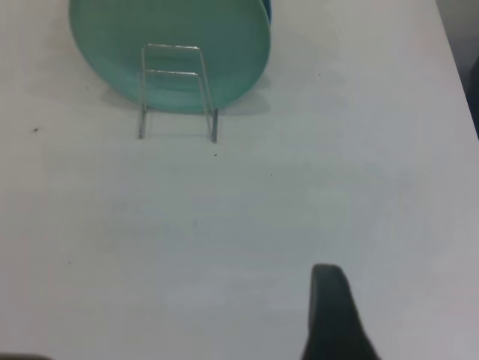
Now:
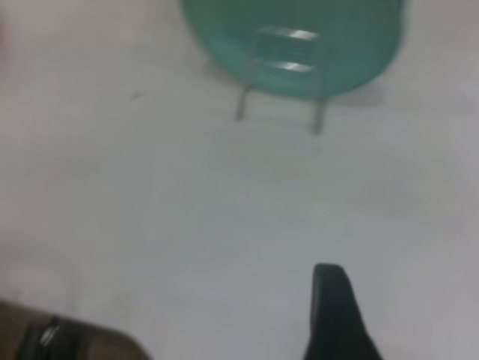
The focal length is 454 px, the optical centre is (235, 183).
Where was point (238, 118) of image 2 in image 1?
[138, 138]
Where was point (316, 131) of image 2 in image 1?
[213, 140]
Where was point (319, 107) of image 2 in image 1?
[213, 118]
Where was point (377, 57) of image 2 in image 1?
[253, 65]
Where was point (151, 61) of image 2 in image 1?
[47, 97]
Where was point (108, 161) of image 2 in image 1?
[11, 193]
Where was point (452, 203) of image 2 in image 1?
[340, 182]
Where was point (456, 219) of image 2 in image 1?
[345, 194]
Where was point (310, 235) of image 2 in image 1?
[220, 229]
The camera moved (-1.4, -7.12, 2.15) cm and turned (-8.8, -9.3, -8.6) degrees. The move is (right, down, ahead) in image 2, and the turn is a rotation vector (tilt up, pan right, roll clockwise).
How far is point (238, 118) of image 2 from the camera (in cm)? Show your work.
In image 1: (138, 138)
Lens distortion: small
Corrected for the turn = (138, 138) rotated by (8.8, 9.3, 8.6) degrees = (224, 59)
Disparity in y = 59 - 118 = -59 px
Pixels from centre = 59 - 183 = -124 px
Depth = (focal length · move down - pixels from centre · move ahead) / disparity = (454 · (-7.12) - (-124) · 2.15) / (-59) = (-3232.48 - (-266.6)) / (-59) = -2965.88 / (-59) = 50.3 cm
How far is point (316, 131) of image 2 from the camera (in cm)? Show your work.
In image 1: (213, 140)
Lens distortion: small
Corrected for the turn = (213, 140) rotated by (8.8, 9.3, 8.6) degrees = (300, 70)
Disparity in y = 70 - 131 = -61 px
Pixels from centre = 70 - 183 = -113 px
Depth = (focal length · move down - pixels from centre · move ahead) / disparity = (454 · (-7.12) - (-113) · 2.15) / (-61) = (-3232.48 - (-242.95)) / (-61) = -2989.53 / (-61) = 49.0 cm
